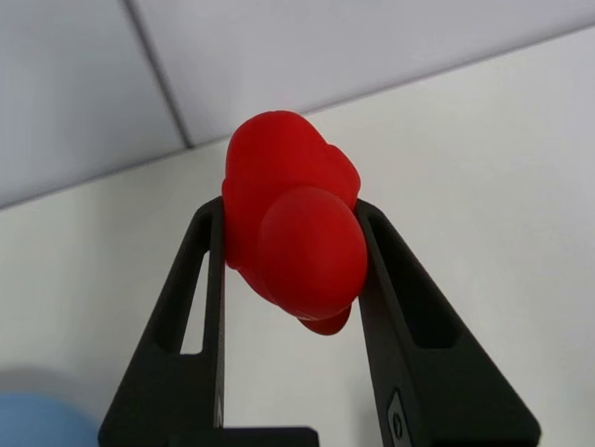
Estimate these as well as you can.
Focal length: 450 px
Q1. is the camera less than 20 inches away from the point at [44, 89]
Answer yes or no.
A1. Yes.

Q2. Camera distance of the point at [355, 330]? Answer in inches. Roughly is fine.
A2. 12 inches.

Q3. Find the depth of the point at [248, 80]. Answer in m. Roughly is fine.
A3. 0.31 metres.

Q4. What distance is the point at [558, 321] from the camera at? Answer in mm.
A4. 309 millimetres.

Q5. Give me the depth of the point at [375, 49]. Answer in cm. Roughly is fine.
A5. 33 centimetres.

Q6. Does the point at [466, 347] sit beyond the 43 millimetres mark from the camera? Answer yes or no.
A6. Yes.

